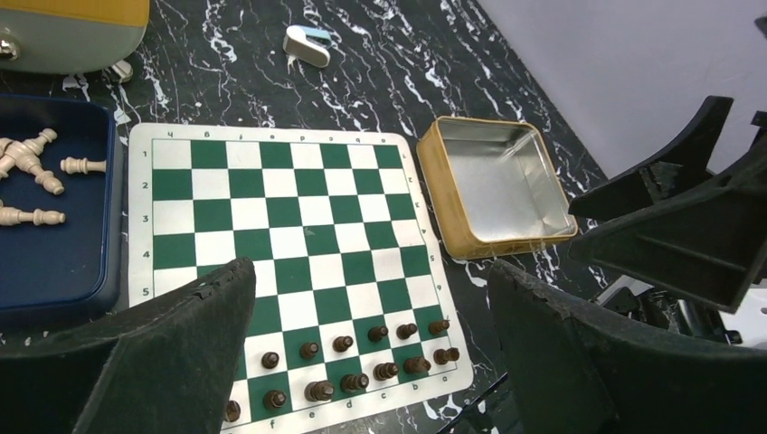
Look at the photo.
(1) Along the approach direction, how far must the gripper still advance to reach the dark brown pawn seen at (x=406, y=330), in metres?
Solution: around 0.096 m
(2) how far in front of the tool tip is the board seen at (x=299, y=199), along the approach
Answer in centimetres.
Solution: around 22.4 cm
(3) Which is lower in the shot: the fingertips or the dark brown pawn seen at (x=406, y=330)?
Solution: the dark brown pawn seen at (x=406, y=330)
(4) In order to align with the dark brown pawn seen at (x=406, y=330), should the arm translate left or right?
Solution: right
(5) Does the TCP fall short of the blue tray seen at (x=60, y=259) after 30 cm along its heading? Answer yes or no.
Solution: no
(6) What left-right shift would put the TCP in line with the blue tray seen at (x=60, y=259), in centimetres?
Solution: 27.4 cm to the left
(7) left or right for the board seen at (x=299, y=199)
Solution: left
